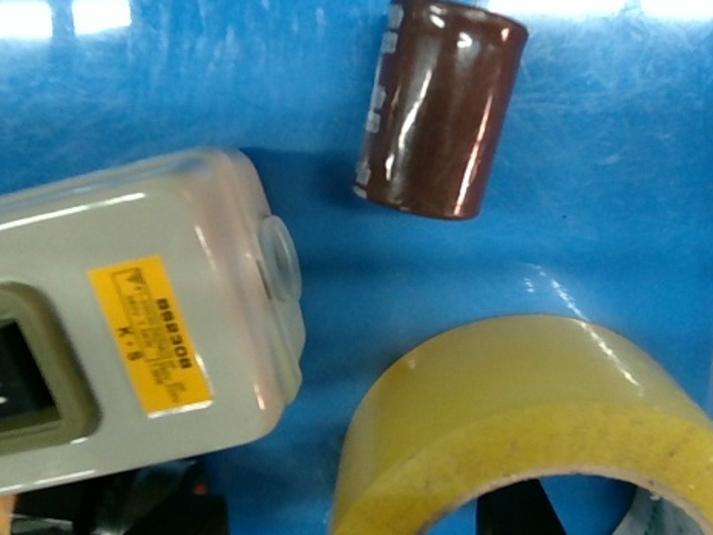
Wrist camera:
**If this photo were flipped left-to-right, on which side would the tape appear, left or right?**
left

**Does the right side of the frame lie nearer to the tape than the left side does?**
yes

